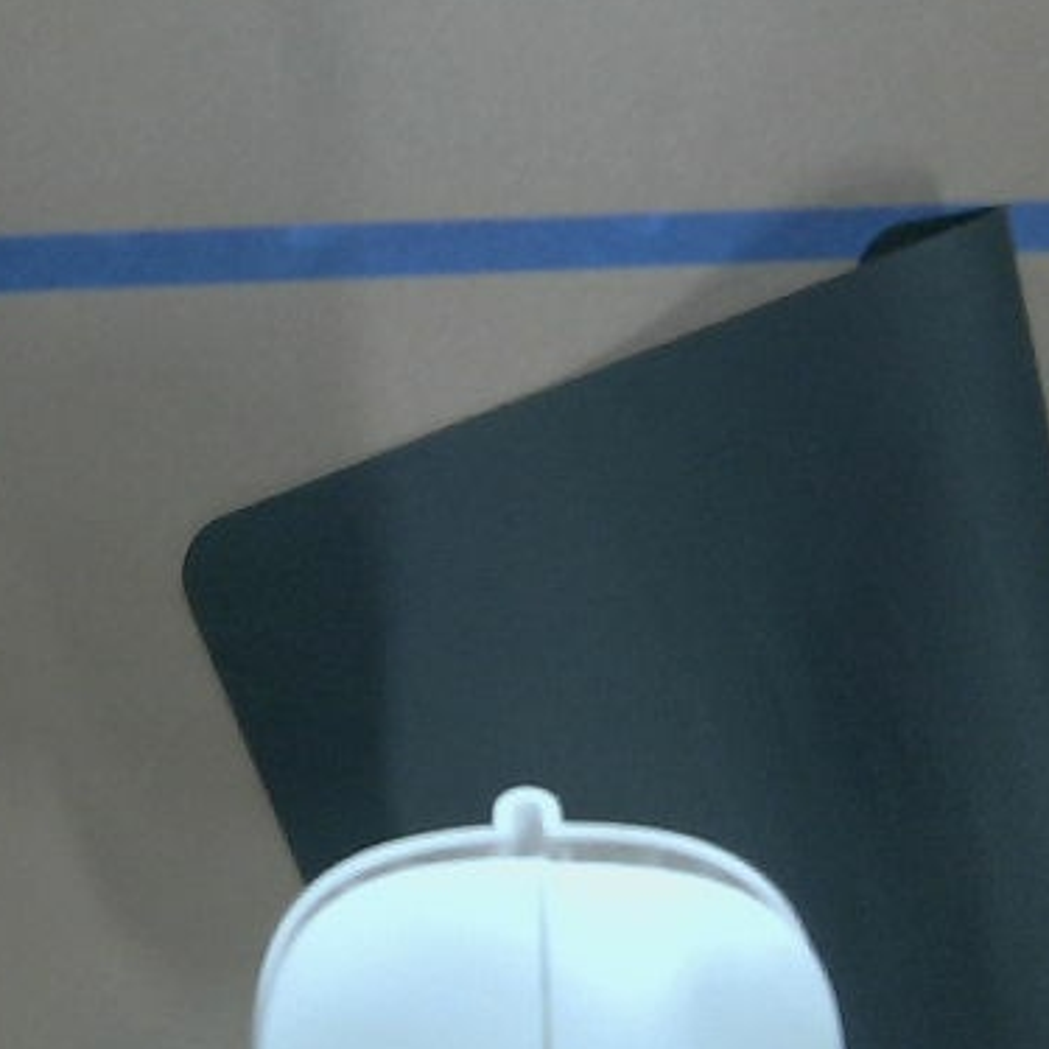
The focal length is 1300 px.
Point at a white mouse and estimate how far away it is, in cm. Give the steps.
Position in the image: (538, 1025)
Endpoints: (255, 1012), (835, 1012)
Apparent span = 835 - 255 = 580 px
Physical span ≈ 6.7 cm
Distance from the camera = focal length * physical span / apparent span = 1300 * 6.7 / 580 = 15.0 cm
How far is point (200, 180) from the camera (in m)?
0.234
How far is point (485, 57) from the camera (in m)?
0.239
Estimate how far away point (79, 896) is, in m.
0.244
